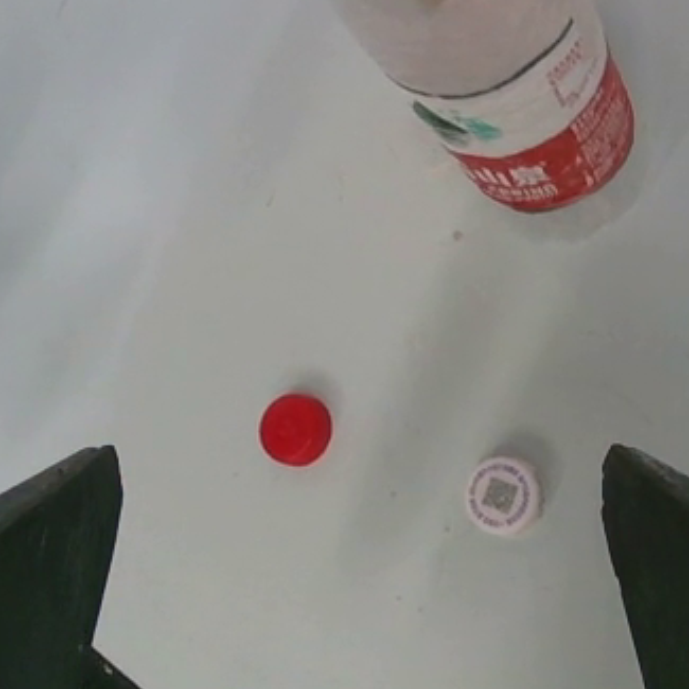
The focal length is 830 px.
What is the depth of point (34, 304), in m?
0.474
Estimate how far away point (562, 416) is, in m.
0.318
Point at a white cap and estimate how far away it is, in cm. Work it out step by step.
Position in the image: (505, 497)
Edges: (504, 458), (504, 537)
Size in the image = 537 - 458 = 79 px
Real size ≈ 2.9 cm
Distance from the camera = focal length * real size / size in the image = 830 * 2.9 / 79 = 30.5 cm
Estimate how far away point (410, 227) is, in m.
0.370
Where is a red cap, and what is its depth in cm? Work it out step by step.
Position in the image: (297, 422)
Edges: (295, 393), (295, 465)
Size in the image = 465 - 393 = 72 px
Real size ≈ 3.2 cm
Distance from the camera = focal length * real size / size in the image = 830 * 3.2 / 72 = 36.9 cm
